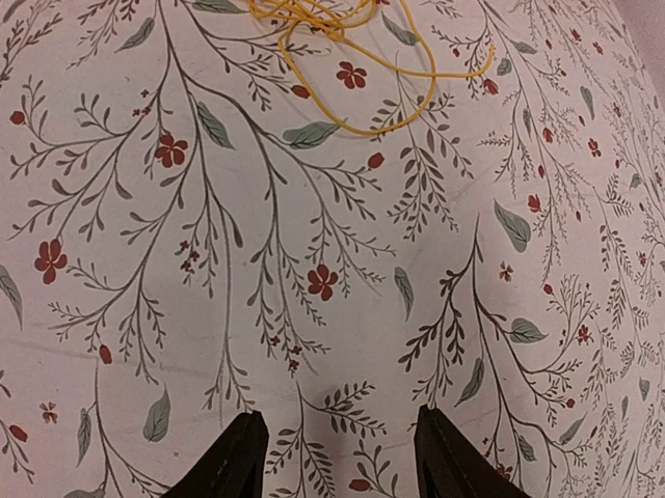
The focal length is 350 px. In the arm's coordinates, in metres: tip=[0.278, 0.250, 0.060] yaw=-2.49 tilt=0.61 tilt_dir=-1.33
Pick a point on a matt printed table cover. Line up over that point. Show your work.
Matt printed table cover: pixel (218, 254)
Going straight down, the gripper lands at: (305, 383)
Offset right in the picture ≈ -0.035 m
Offset up in the picture ≈ 0.055 m
Picture right, in the arm's axes = (cos(yaw), sin(yaw)) = (cos(-2.49), sin(-2.49)) = (-0.795, -0.606)
Picture up, in the arm's axes = (-sin(yaw), cos(yaw)) = (0.606, -0.795)
Move = offset right × picture right + offset up × picture up = -0.035 × (-0.795, -0.606) + 0.055 × (0.606, -0.795) = (0.061, -0.023) m
Goal = tip + move = (0.278, 0.250) + (0.061, -0.023) = (0.339, 0.227) m
Length of the move = √(0.061² + (-0.023)²) = 0.065 m
Lined up to begin with (within 0.02 m)? 0.065 ≥ 0.02, so no
